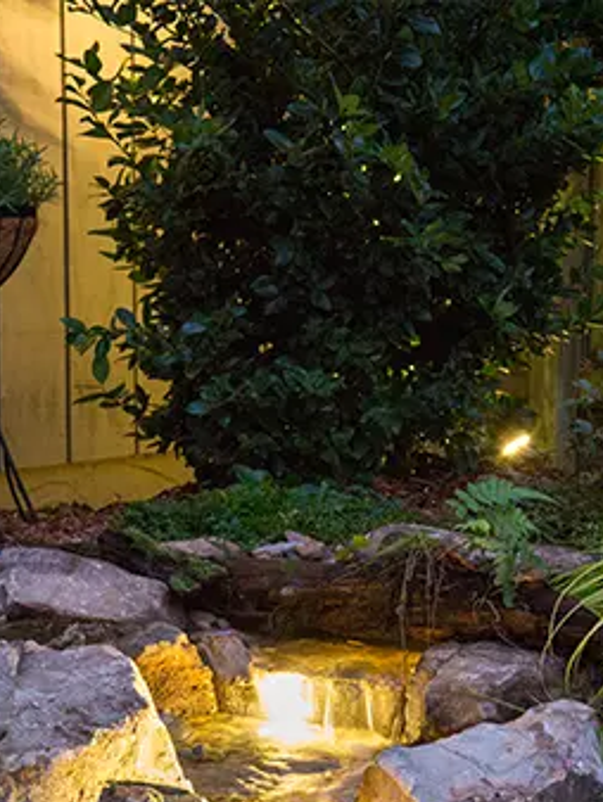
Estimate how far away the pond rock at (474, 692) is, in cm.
441.4
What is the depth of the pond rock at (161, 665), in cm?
450.4
